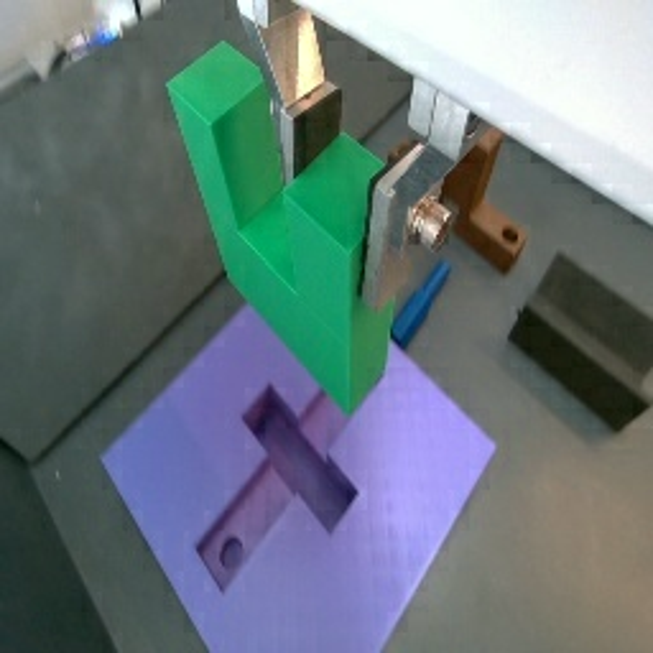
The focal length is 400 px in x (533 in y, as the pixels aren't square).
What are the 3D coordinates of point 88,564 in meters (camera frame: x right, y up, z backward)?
(-0.200, -0.153, -0.342)

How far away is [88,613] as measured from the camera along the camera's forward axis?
31.6 cm

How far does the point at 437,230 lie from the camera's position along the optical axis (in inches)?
4.40

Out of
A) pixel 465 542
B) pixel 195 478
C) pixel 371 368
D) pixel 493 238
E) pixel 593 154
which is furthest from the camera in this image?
pixel 493 238

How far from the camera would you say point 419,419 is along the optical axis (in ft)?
1.09

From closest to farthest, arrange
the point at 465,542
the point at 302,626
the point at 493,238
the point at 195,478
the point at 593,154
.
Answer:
the point at 593,154 < the point at 302,626 < the point at 195,478 < the point at 465,542 < the point at 493,238

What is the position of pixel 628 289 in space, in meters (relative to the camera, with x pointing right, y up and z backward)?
(0.352, 0.034, -0.449)

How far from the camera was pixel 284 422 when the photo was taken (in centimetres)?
37.0

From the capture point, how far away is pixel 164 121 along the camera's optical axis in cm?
41.4

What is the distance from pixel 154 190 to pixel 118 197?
0.04 m

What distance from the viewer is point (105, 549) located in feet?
1.14

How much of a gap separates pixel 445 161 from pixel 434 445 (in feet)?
0.83

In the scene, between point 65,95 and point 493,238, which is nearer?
point 65,95

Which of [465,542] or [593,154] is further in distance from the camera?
[465,542]

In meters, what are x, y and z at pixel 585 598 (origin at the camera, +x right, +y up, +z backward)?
(0.218, -0.165, -0.324)

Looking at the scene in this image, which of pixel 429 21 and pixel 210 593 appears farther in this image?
pixel 210 593

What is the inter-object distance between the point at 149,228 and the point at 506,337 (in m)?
0.39

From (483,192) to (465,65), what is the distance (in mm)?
424

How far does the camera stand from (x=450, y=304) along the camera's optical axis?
446 mm

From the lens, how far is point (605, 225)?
48.8cm

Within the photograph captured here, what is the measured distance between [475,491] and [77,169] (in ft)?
1.43

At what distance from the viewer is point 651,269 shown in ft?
1.51

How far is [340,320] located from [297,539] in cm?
18.9
